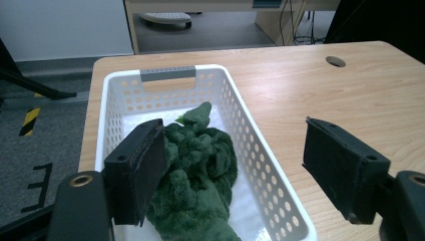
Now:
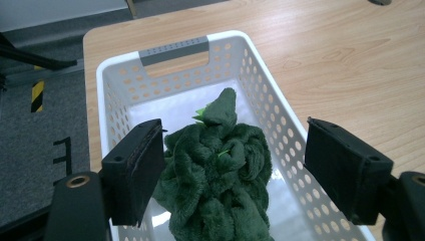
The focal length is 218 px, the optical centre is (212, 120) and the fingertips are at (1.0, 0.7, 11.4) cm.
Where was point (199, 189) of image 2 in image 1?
[172, 160]
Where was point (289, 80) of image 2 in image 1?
[260, 111]
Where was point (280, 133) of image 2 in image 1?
[249, 149]
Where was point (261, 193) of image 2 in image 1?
[225, 190]
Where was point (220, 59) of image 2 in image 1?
[204, 86]
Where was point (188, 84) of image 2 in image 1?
[176, 104]
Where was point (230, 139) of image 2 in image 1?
[202, 133]
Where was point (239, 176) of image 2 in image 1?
[207, 169]
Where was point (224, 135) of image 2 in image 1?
[197, 130]
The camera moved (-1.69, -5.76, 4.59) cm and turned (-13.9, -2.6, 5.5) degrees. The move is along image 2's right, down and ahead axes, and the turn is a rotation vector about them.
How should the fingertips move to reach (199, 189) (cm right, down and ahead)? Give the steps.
In image 1: (172, 160)
Lens distortion: small
With the camera's turn undone = (172, 160) rotated by (13.9, 2.6, -5.5) degrees = (184, 110)
Parallax in y = 110 - 189 = -79 px
Pixels from centre = 110 - 120 = -10 px
Depth = (focal length * move down - pixels from centre * move ahead) / parallax = (218 * (-5.76) - (-10) * 4.59) / (-79) = (-1255.68 - (-45.9)) / (-79) = -1209.78 / (-79) = 15.3 cm
Right of the camera = (x - centre x) * depth / focal length = (199 - 212) * 15.3 / 218 = -0.9 cm
Down from the camera = (y - centre y) * depth / focal length = (189 - 120) * 15.3 / 218 = 4.8 cm
From the fingertips = (right, down, depth) - fingertips = (-0.9, 4.8, 15.3) - (1.0, 0.7, 11.4) = (-1.9, 4.1, 3.9) cm
Between the fingers? no
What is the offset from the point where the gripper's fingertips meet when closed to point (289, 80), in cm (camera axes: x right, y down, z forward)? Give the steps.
In image 1: (260, 111)
Lens distortion: small
With the camera's turn undone = (260, 111) rotated by (13.9, 2.6, -5.5) degrees = (269, 51)
Parallax in y = 51 - 80 = -29 px
Pixels from centre = 51 - 120 = -69 px
Depth = (focal length * move down - pixels from centre * move ahead) / parallax = (218 * (-5.76) - (-69) * 4.59) / (-29) = (-1255.68 - (-316.71)) / (-29) = -938.97 / (-29) = 32.4 cm
Right of the camera = (x - centre x) * depth / focal length = (289 - 212) * 32.4 / 218 = 11.4 cm
Down from the camera = (y - centre y) * depth / focal length = (80 - 120) * 32.4 / 218 = -5.9 cm
From the fingertips = (right, down, depth) - fingertips = (11.4, -5.9, 32.4) - (1.0, 0.7, 11.4) = (10.4, -6.6, 21.0) cm
Between the fingers? no
